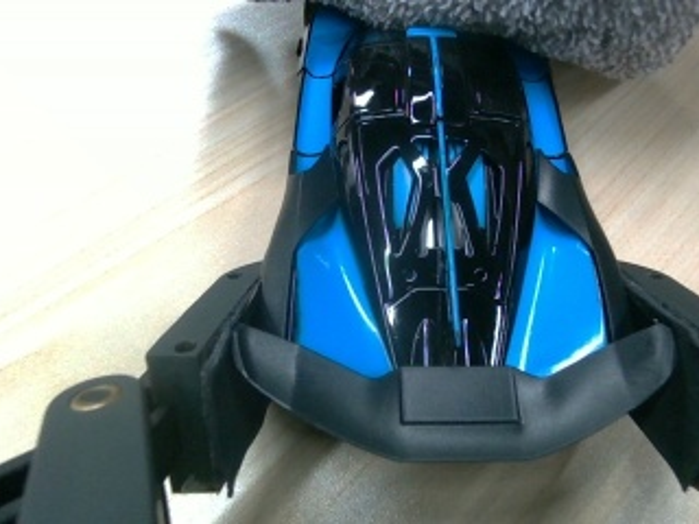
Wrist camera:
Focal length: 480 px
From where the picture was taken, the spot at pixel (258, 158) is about 13.8 centimeters away.
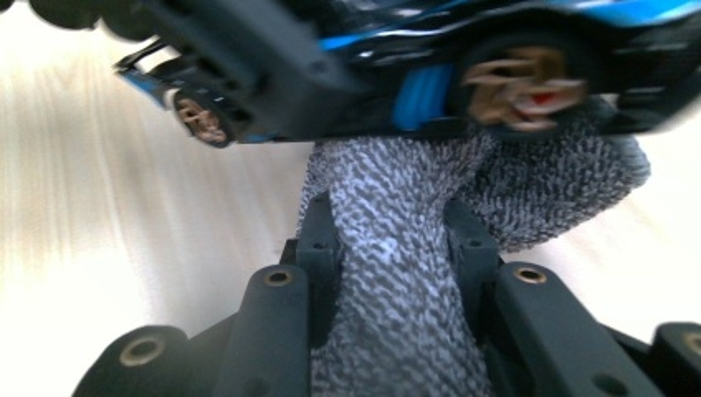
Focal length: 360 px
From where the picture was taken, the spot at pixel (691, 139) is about 16.0 centimeters away.
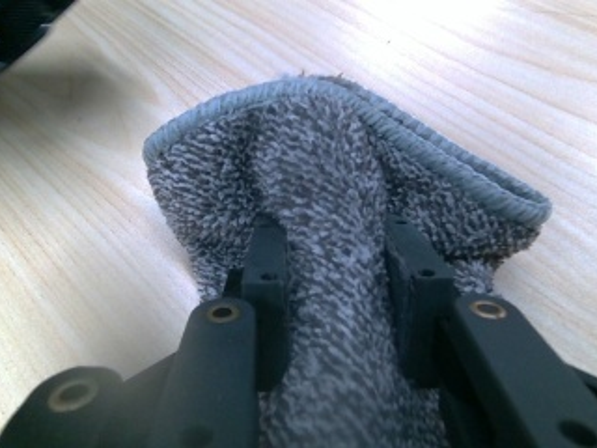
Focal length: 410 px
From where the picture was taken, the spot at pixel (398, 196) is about 9.5 centimeters away.
